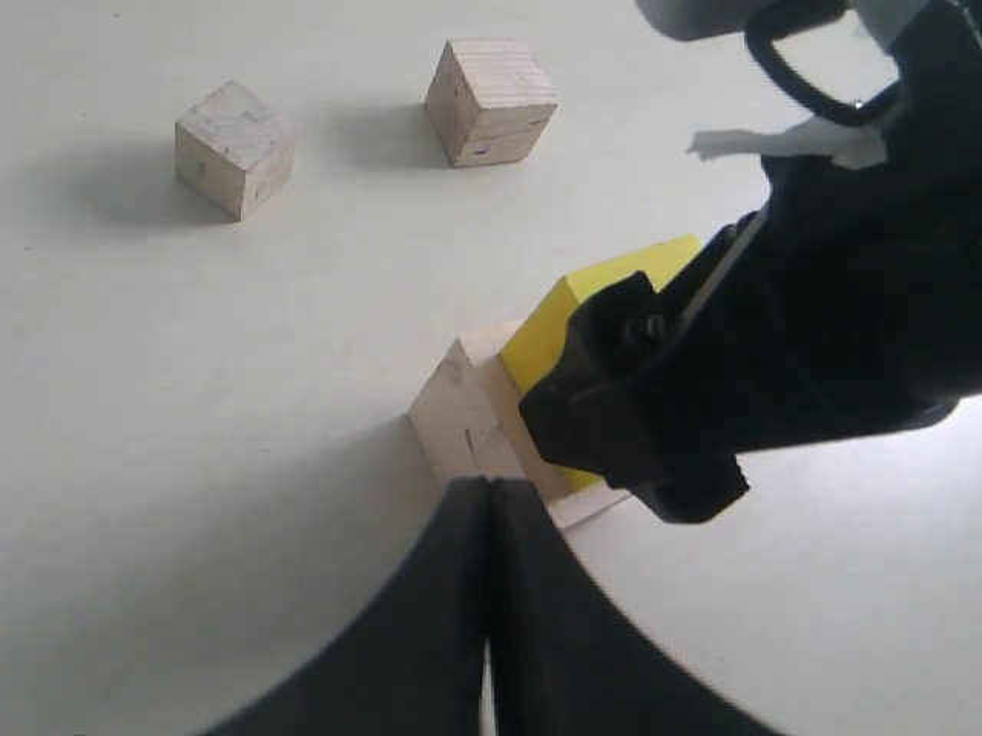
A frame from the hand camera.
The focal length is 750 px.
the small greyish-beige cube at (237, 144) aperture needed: 56 mm
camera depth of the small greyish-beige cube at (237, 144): 343 mm
